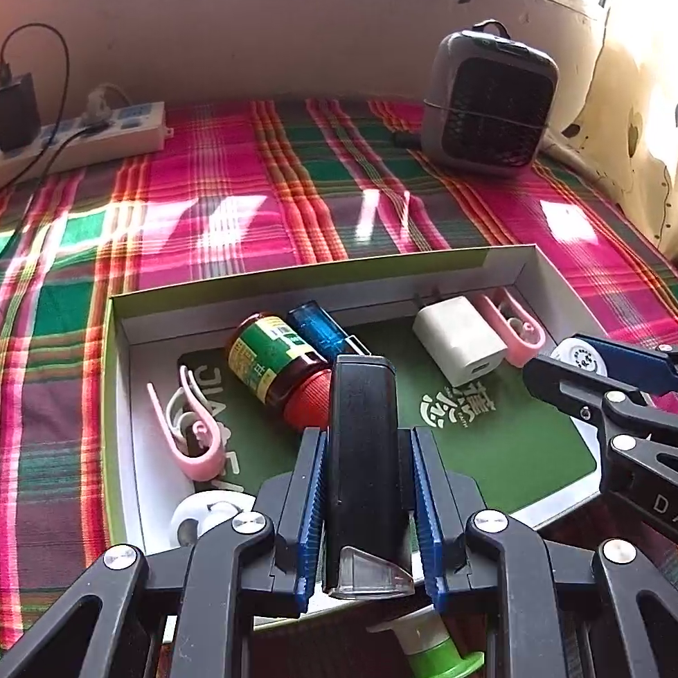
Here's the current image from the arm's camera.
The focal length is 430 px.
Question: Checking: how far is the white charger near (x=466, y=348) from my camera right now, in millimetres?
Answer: 200 mm.

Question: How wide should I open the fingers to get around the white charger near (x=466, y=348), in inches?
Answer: I'd put it at 1.3 in.

